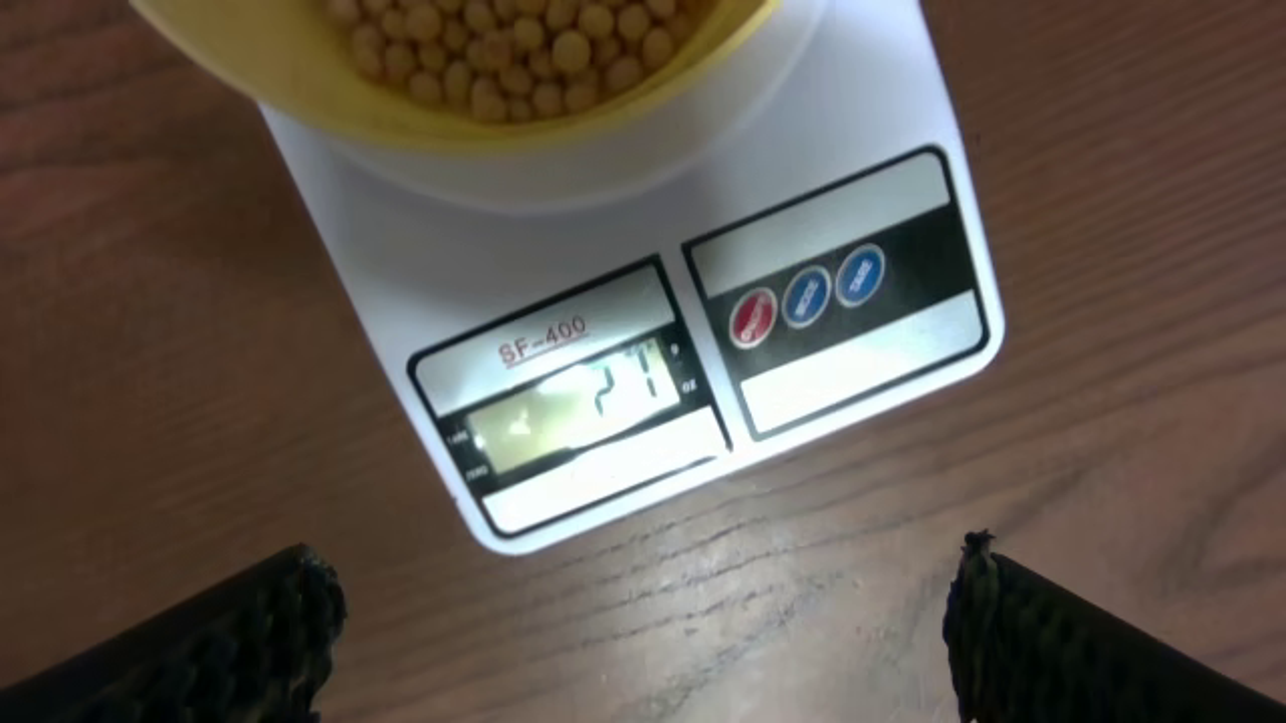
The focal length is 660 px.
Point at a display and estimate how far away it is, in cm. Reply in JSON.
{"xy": [605, 394], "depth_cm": 16.5}
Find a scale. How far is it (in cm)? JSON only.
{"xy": [720, 288], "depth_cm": 16.1}
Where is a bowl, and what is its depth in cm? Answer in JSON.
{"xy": [270, 43], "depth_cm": 10.4}
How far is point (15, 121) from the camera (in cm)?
16.8
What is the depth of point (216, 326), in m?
0.178
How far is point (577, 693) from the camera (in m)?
0.198
